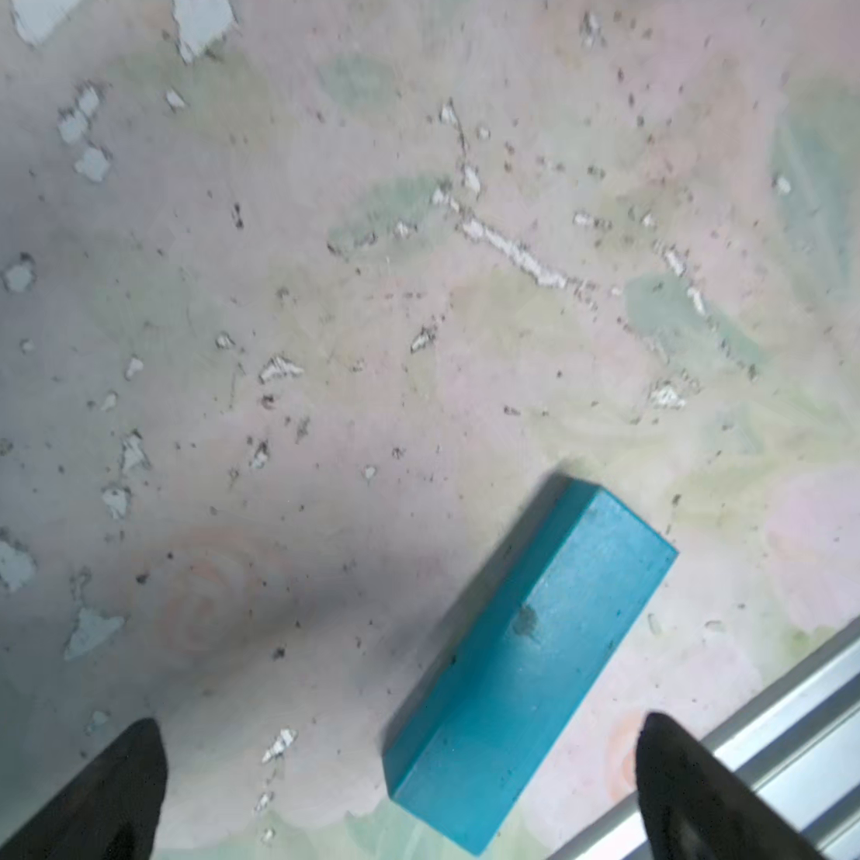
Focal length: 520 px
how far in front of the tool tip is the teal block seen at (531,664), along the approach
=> 3 centimeters
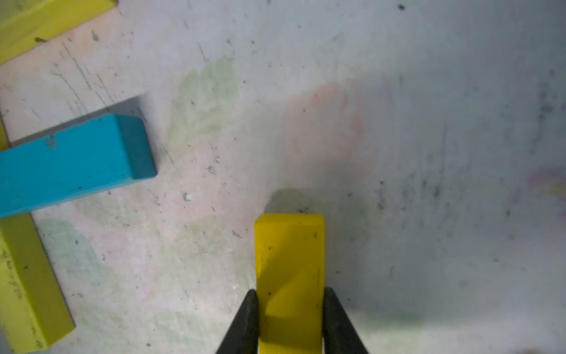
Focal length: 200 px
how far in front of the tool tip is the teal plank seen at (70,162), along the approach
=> 3 centimeters
